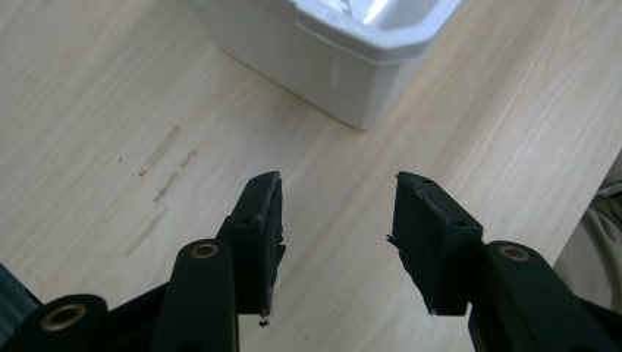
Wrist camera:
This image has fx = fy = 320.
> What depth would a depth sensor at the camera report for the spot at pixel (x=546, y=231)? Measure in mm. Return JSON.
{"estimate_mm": 226}
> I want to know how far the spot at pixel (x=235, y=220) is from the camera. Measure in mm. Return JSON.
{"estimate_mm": 76}
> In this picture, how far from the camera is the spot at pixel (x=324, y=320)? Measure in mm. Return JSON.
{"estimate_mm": 224}
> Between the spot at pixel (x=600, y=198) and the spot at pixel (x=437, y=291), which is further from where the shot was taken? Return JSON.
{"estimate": "spot at pixel (x=600, y=198)"}
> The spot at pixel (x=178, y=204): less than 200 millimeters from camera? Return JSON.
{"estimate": false}
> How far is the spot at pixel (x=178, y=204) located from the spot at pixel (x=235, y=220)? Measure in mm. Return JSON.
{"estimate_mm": 193}
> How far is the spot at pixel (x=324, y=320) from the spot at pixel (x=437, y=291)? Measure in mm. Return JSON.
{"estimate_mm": 167}
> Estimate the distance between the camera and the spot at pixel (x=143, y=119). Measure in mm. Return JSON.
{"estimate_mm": 265}
